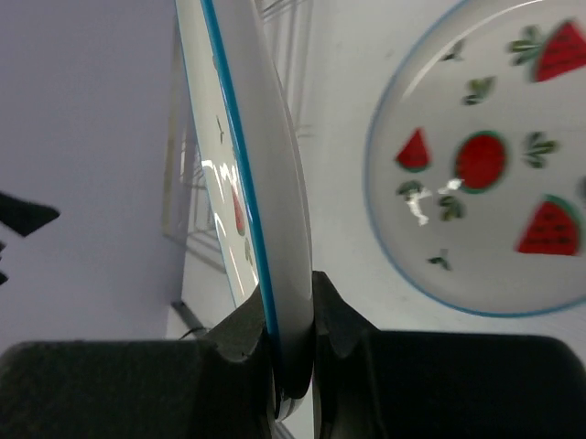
[request] distance from camera to point (468, 288) in inches? Number only.
[reply] 9.0
[request] From the camera's point of view, which is nearer: point (227, 319) or point (437, 261)?
[reply] point (227, 319)
[request] Point (325, 225) is how far from the camera in inches? Number only.
[reply] 18.2
[request] How far does point (27, 169) lie from the point of view of this shot in inches? Number only.
[reply] 28.2
[request] What's the distance to point (451, 14) from the camera position in inches? Number only.
[reply] 9.9
[request] What is the depth value of point (393, 80) in inches? Number only.
[reply] 11.4
